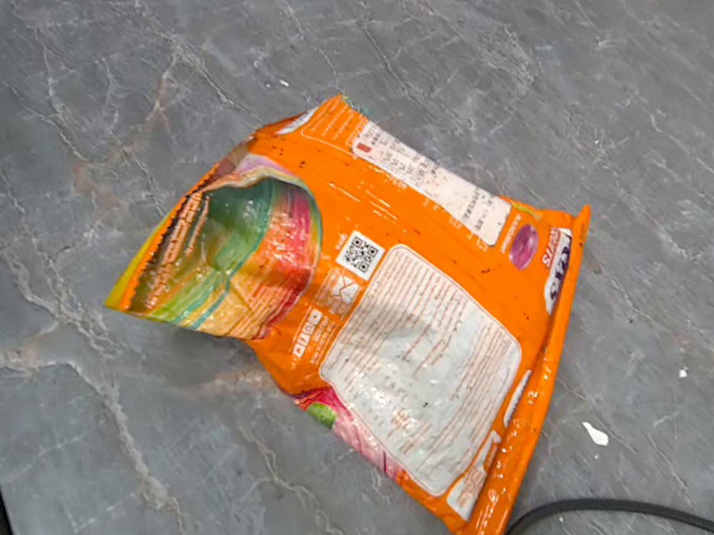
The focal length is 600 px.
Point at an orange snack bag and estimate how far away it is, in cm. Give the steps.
Location: (393, 283)
Endpoints: (214, 168), (551, 392)
Size in pixels = √((551 - 214)² + (392 - 168)²) = 405 px
True size ≈ 13.8 cm
Distance = focal length · true size / size in pixels = 600 · 13.8 / 405 = 20.4 cm
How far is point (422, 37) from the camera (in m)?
0.329
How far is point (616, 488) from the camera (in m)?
0.230
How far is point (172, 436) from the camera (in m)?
0.201
